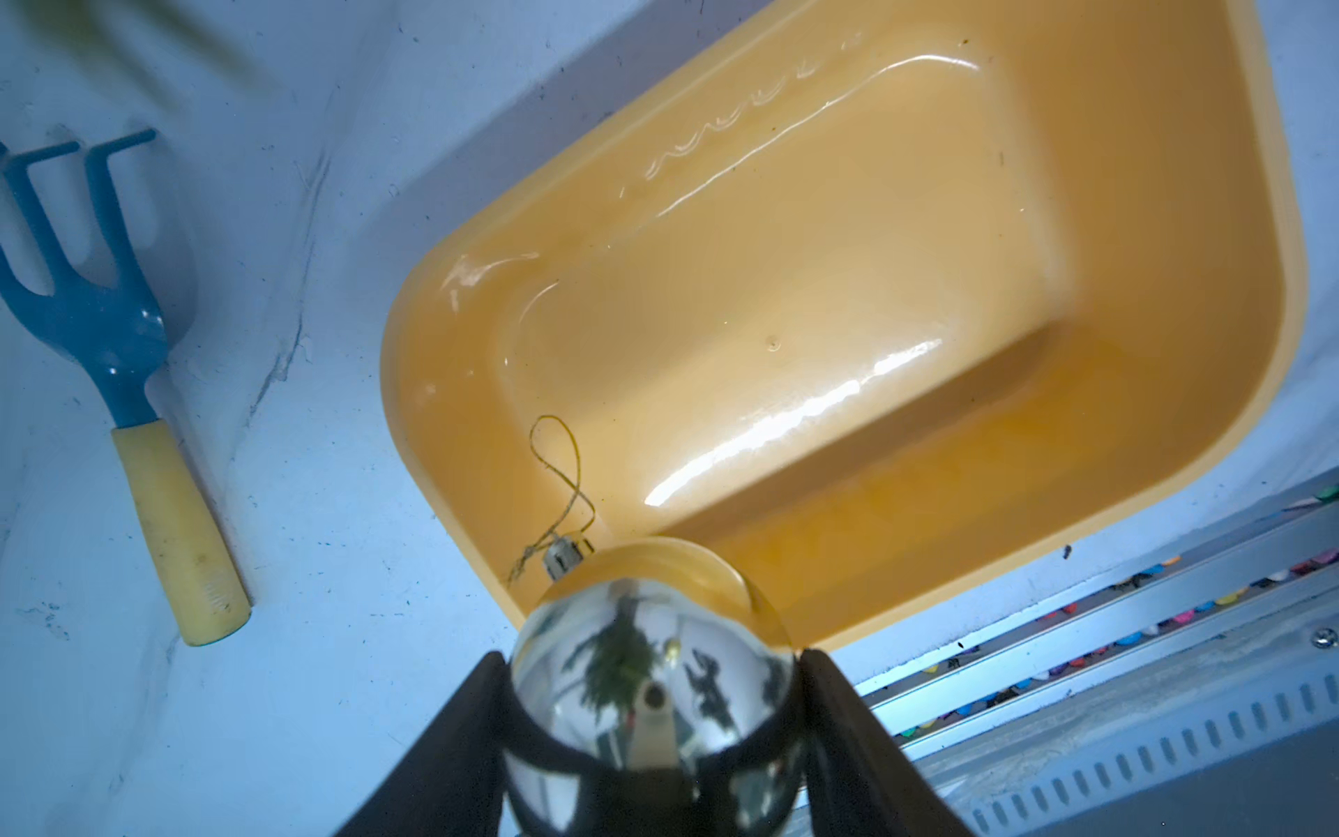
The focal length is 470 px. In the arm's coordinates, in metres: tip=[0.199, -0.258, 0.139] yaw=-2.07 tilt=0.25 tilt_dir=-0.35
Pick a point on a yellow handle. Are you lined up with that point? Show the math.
Yellow handle: at (197, 573)
Spot straight below the gripper: (670, 469)
Error right in the image ≈ -0.217 m
Error up in the image ≈ -0.044 m
Image right, in the arm's axes = (cos(yaw), sin(yaw)) = (cos(-2.07), sin(-2.07)) = (-0.479, -0.878)
Image up, in the arm's axes = (-sin(yaw), cos(yaw)) = (0.878, -0.479)
Move = error right · image right + error up · image up = -0.217 · (-0.479, -0.878) + (-0.044) · (0.878, -0.479) = (0.065, 0.212) m
New position = tip + move = (0.199, -0.258) + (0.065, 0.212) = (0.264, -0.046) m
Distance to move = √(0.065² + 0.212²) = 0.222 m
Lined up (within 0.02 m)? 0.222 ≥ 0.02, so no
